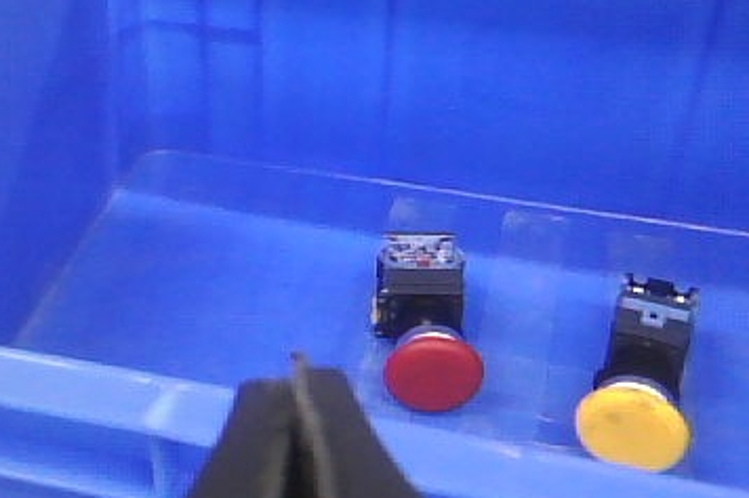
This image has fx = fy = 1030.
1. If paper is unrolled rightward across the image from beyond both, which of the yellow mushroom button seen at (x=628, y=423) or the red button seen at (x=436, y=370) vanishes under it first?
The red button
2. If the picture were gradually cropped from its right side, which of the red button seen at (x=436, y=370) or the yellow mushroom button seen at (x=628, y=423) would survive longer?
The red button
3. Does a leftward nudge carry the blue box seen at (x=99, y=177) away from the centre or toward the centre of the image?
Away from the centre
